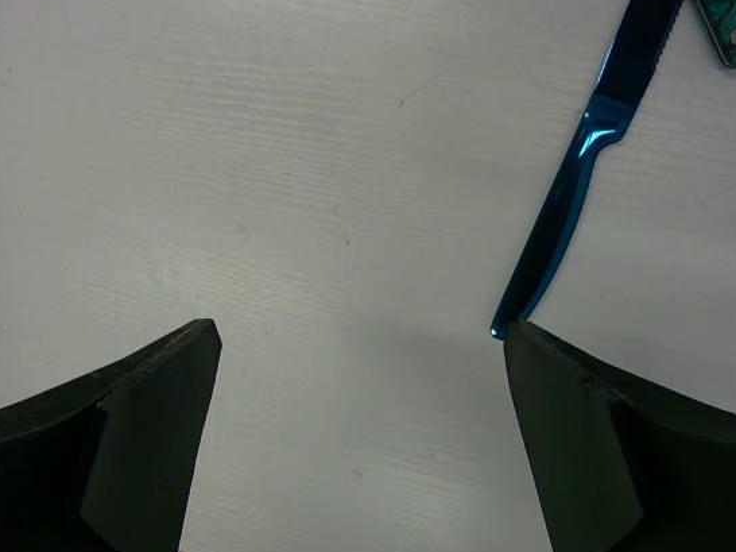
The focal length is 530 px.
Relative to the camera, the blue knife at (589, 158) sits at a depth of 22.4 centimeters.
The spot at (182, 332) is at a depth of 13.0 centimeters.
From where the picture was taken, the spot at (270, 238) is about 26.1 centimeters away.
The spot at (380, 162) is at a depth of 24.1 centimeters.
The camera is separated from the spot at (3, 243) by 28.8 centimeters.
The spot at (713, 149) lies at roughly 21.7 centimeters from the camera.
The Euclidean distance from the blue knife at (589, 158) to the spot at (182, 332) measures 18.0 centimeters.
